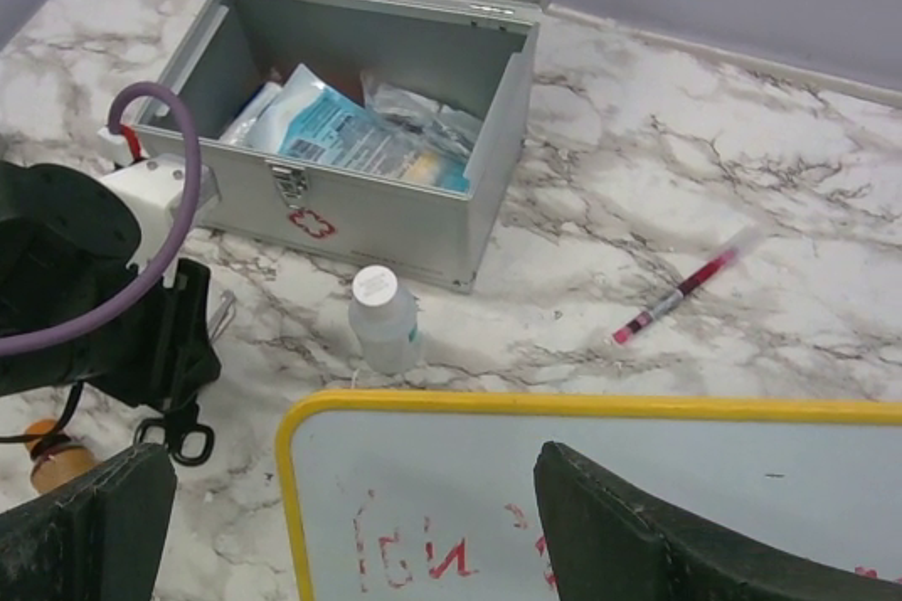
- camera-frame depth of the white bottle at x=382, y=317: 419 millimeters
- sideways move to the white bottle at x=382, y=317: right: 12 millimeters
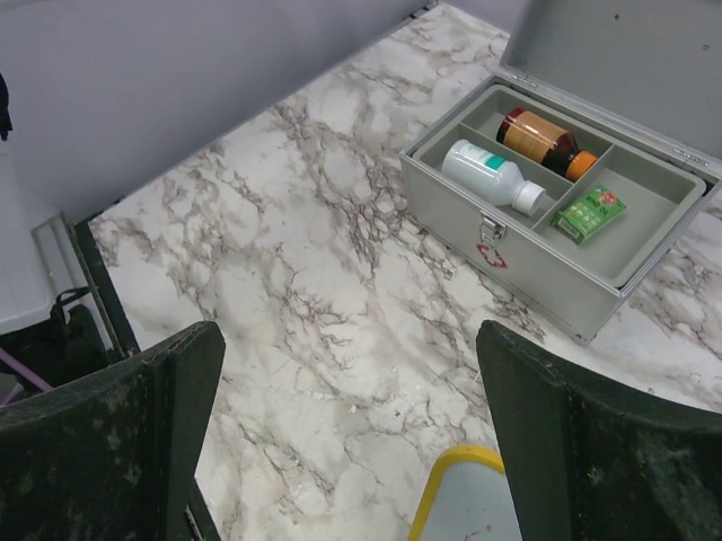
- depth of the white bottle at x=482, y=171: 428 millimeters
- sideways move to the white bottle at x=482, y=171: right: 121 millimeters
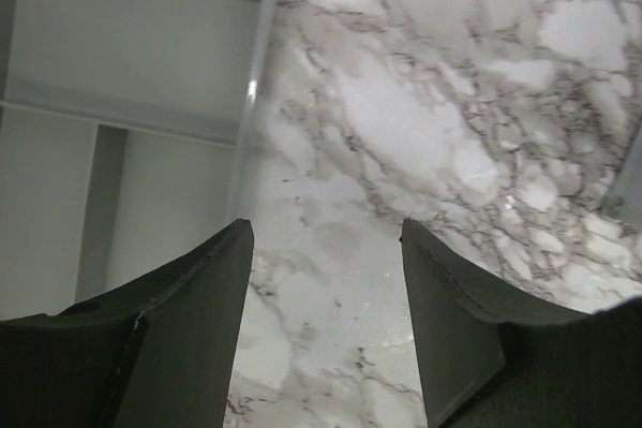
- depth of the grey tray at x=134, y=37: 228 millimeters
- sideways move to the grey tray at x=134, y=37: left: 109 millimeters
